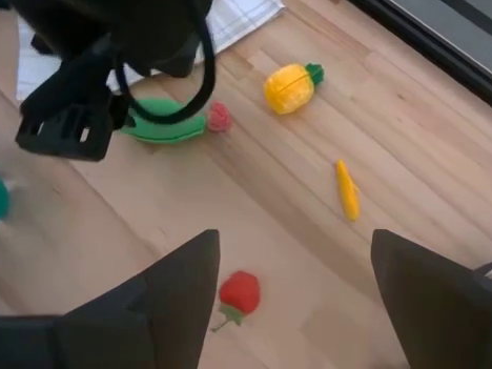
Operator: Is the yellow fruit at (290, 83) inside 0.1 metres of the manipulator's finger tips? (yes/no)
Robot: No
Operator: Advance the TCP 0.3 metres along its approach direction: would it remain short of the small red toy strawberry at (240, 289)? (yes/no)
Robot: No
Operator: How much should the claw move across and up or down to aim at the small red toy strawberry at (240, 289)?
Robot: 0.037 metres left, 0.153 metres down
